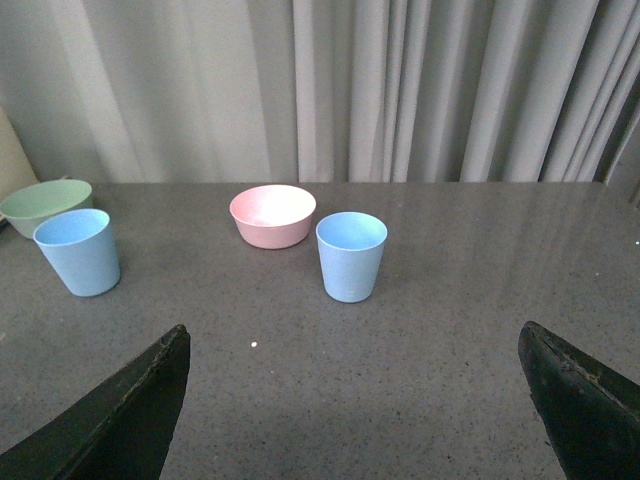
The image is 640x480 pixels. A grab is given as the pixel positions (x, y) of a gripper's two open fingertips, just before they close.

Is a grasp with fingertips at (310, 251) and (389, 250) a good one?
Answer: Yes

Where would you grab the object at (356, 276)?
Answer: [[310, 250], [390, 253]]

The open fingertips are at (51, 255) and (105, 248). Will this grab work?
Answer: No

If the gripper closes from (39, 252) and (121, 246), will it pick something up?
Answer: Yes

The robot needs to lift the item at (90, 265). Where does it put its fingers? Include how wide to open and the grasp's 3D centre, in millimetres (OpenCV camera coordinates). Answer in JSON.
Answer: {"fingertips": [[36, 262], [121, 237]], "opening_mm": 90, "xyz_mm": [-278, 5, 459]}

